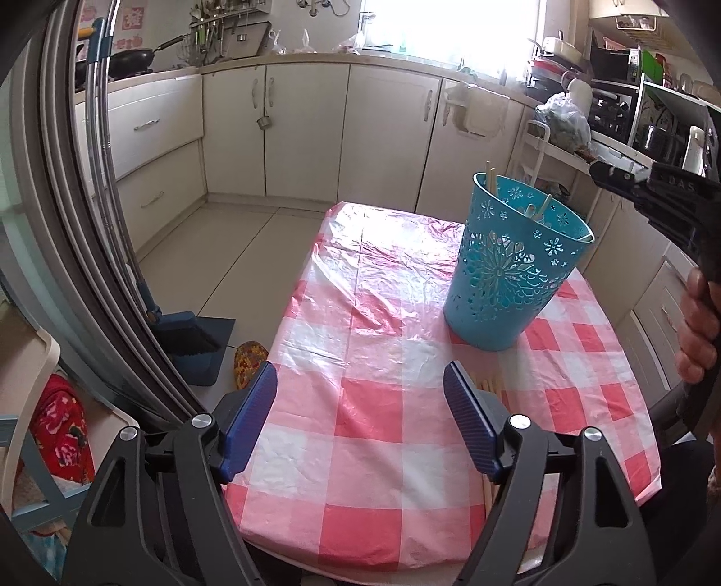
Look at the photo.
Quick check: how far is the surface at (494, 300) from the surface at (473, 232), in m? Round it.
Close to 0.07 m.

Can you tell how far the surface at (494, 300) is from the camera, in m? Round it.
About 0.24 m.

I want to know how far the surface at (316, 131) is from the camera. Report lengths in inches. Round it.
The camera is 42 in from the surface at (316, 131).

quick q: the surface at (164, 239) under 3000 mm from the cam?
yes

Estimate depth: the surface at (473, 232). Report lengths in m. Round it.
It's 0.23 m away.

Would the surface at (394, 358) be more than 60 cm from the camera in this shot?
no

